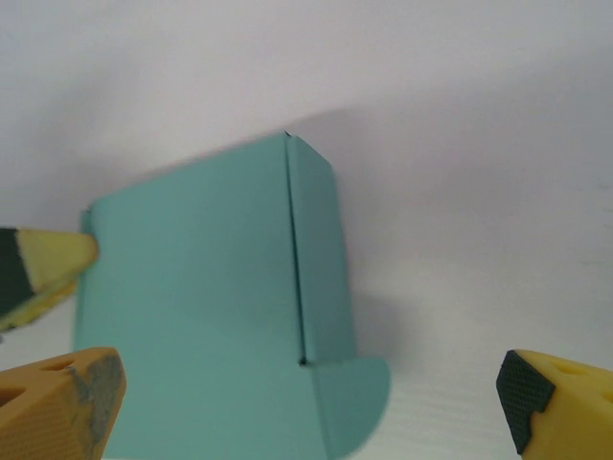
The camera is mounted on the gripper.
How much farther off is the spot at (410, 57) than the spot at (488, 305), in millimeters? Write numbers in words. forty-one millimetres
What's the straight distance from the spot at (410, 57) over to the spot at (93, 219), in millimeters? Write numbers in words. two hundred fourteen millimetres
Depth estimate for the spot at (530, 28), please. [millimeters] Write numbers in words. one hundred eighty-one millimetres
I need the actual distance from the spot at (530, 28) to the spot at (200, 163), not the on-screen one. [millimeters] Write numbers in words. one hundred seventy-eight millimetres
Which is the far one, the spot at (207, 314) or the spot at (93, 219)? the spot at (93, 219)
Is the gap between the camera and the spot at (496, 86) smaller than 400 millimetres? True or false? true
